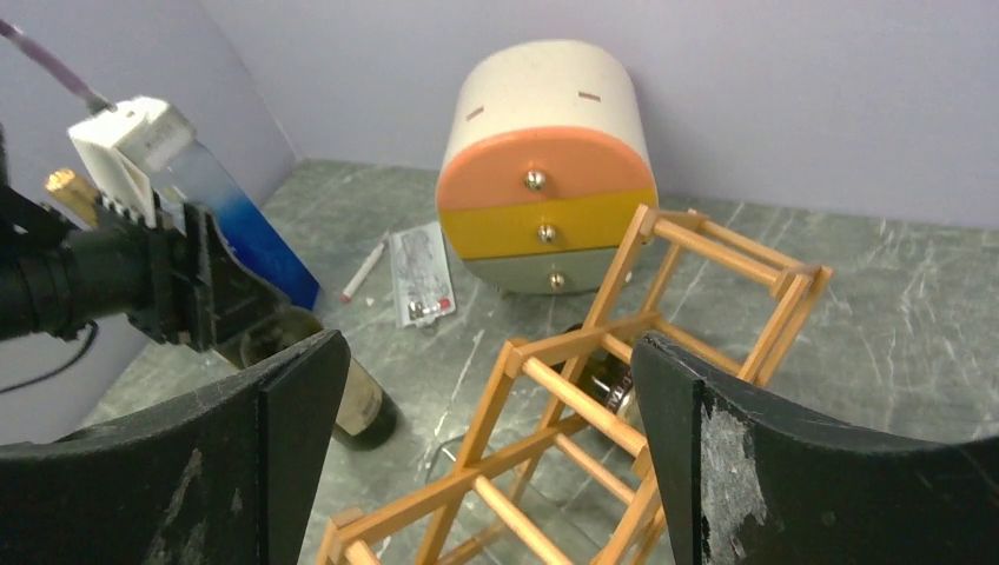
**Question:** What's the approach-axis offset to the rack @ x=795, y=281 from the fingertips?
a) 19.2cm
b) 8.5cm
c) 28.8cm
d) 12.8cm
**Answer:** d) 12.8cm

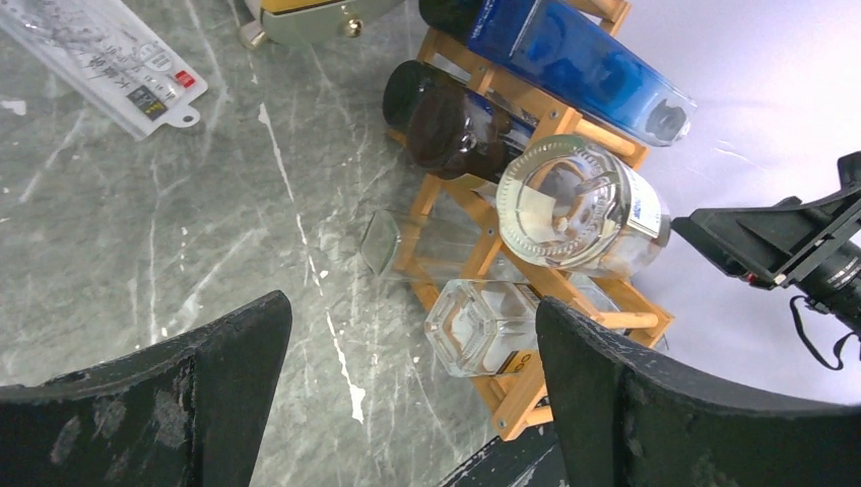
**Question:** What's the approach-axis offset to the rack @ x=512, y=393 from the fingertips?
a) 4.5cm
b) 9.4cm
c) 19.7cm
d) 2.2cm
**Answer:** a) 4.5cm

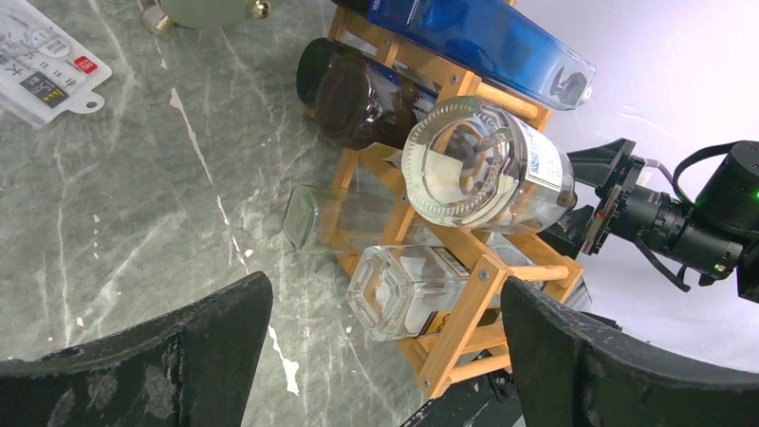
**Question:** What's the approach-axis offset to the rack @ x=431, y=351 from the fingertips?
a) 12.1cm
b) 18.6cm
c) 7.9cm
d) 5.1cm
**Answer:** d) 5.1cm

